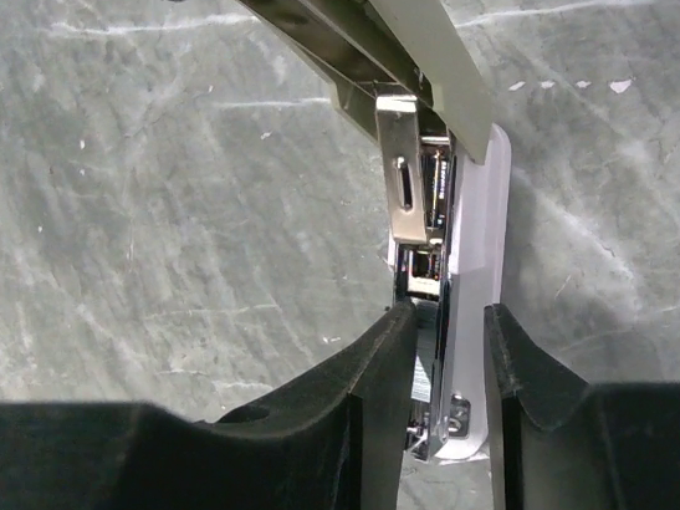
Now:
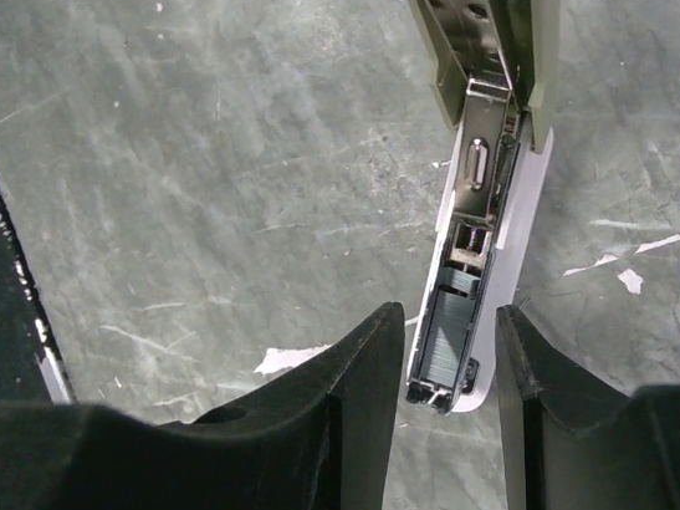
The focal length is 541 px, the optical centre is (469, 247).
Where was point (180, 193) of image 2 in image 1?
[94, 323]
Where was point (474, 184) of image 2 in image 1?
moved
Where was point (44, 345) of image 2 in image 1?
out of view
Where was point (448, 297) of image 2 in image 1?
moved
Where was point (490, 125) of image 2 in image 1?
moved
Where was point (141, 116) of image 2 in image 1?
[62, 244]
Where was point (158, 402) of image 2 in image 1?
out of view
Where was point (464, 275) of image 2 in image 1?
moved
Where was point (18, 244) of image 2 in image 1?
out of view
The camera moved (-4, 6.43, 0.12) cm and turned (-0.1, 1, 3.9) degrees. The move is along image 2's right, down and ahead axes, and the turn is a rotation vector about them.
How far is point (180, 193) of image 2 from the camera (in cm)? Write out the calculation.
In image 1: (94, 323)
Lens distortion: small
Without the rotation = (94, 323) rotated by (0.1, -1, -3.9) degrees = (86, 349)
Shift in y = 349 - 193 = 156 px
Pixels from centre = 349 - 247 = 102 px
Depth = (focal length · move down - pixels from centre · move ahead) / shift = (541 · 6.43 - 102 · 0.12) / 156 = (3478.63 - 12.24) / 156 = 3466.39 / 156 = 22.2 cm
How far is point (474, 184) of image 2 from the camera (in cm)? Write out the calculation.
In image 1: it moved, so can't triangulate
Depth by eye ≈ 15.0 cm
